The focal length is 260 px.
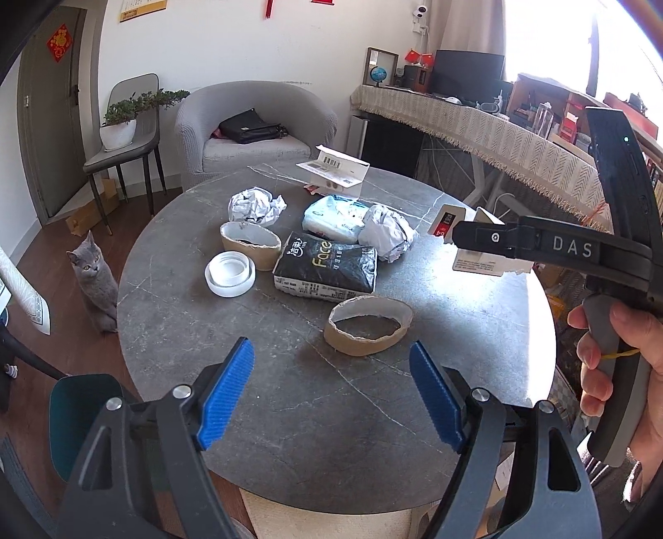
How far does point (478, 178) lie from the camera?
3.350ft

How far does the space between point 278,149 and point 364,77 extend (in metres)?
0.982

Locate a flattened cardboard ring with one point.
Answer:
(368, 328)

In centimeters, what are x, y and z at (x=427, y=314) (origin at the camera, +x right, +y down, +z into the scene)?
(7.8, 3.2, 19.2)

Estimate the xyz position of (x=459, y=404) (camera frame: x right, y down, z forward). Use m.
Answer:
(0.041, 0.041, 0.065)

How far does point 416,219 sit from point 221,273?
0.796 feet

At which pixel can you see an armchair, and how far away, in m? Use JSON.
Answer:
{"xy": [257, 124], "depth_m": 1.107}

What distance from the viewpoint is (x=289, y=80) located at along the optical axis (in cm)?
123.0

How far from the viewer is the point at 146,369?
4.93 inches

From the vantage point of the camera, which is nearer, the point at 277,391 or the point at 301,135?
the point at 277,391

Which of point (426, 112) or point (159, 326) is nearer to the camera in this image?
point (159, 326)

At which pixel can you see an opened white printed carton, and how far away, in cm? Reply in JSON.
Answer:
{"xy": [336, 170], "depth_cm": 31.4}

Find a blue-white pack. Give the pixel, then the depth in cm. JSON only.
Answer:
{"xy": [331, 213], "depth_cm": 25.2}

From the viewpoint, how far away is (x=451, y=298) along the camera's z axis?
208 mm

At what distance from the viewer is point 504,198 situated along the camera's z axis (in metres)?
0.942

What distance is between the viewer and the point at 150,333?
145mm

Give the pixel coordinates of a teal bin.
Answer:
(82, 414)

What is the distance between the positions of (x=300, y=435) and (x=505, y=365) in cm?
16.3

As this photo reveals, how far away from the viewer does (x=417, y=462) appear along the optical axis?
0.107 m

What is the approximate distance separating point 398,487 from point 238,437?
9.0cm

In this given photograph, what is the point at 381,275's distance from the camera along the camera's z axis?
0.724 ft

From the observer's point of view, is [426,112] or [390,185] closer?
[390,185]

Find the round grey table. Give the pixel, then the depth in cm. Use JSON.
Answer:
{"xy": [331, 414], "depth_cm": 12.8}
